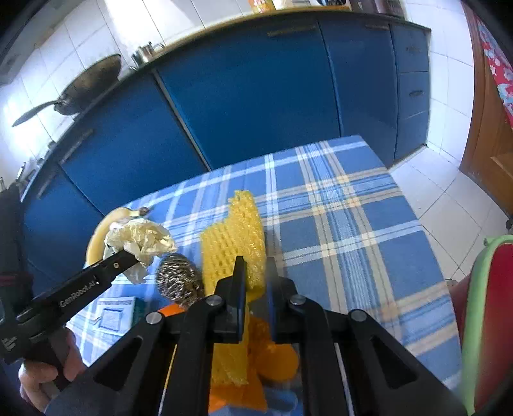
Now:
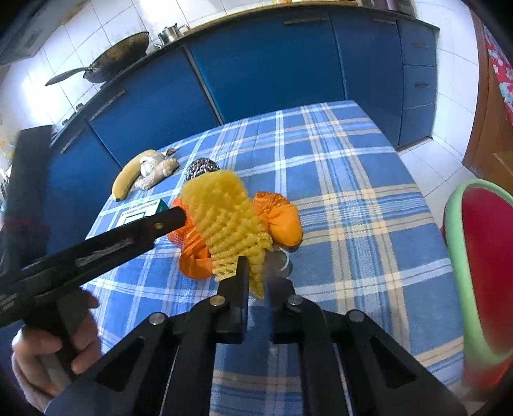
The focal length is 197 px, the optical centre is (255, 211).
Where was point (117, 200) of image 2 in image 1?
hidden
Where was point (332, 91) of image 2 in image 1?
[326, 112]
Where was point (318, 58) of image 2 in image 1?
[309, 75]
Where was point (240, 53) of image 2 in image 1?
[219, 75]
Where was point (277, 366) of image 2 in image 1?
out of view
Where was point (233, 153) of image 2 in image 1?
hidden
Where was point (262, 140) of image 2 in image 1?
hidden
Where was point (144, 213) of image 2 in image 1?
[121, 312]
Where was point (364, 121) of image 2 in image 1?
[380, 173]
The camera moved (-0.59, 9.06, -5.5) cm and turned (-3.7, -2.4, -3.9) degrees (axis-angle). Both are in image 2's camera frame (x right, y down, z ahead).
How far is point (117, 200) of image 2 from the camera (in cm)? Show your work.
In image 1: hidden, so can't triangulate
Depth by eye ≈ 31.6 cm
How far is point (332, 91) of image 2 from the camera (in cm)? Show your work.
In image 1: (326, 112)
Lens distortion: too large to triangulate
Depth by eye ≈ 57.1 cm
